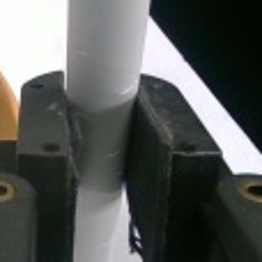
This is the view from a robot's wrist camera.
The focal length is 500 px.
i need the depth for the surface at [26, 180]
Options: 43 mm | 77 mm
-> 77 mm
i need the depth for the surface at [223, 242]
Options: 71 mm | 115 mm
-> 71 mm
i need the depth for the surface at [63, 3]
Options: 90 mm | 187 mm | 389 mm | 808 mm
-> 389 mm
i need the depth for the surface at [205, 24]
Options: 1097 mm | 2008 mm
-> 1097 mm
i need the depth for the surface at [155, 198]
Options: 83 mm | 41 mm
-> 83 mm
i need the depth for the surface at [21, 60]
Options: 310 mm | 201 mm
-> 310 mm
